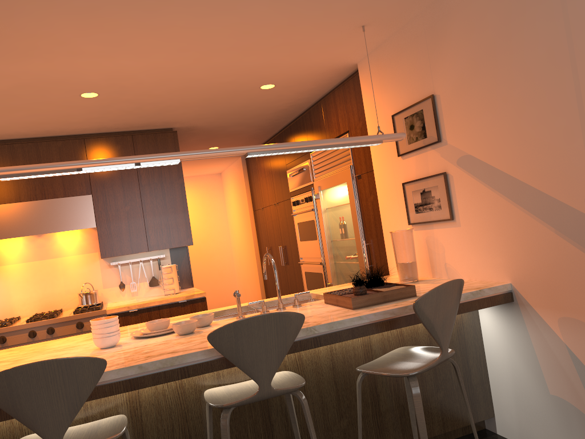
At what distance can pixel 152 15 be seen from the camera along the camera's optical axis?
267 centimetres

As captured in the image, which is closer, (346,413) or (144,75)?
(346,413)

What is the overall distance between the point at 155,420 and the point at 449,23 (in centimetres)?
264

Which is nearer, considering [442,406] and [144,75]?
[442,406]

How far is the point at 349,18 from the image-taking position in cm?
308

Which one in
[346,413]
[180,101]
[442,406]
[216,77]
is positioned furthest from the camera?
[180,101]

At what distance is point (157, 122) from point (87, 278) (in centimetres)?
172

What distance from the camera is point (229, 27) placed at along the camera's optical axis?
295cm

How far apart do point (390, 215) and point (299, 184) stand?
194 centimetres

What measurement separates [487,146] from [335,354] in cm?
139

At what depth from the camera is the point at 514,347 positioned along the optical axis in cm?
277

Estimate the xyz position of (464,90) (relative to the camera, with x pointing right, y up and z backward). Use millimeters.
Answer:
(975, 729, -2867)

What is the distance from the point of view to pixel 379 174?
389 centimetres

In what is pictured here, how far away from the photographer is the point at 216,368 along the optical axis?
2186 mm

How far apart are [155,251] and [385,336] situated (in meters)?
3.20

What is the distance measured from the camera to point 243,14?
2.81m

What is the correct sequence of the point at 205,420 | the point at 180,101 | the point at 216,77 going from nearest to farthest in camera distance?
1. the point at 205,420
2. the point at 216,77
3. the point at 180,101

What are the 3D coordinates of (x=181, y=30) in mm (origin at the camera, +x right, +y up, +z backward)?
(-633, 1080, -2899)

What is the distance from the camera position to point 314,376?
8.68 ft

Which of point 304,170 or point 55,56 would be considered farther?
point 304,170

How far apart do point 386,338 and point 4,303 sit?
3.85m

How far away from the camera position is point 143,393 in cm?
237

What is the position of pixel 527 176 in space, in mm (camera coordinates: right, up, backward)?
(1169, 212, -2525)
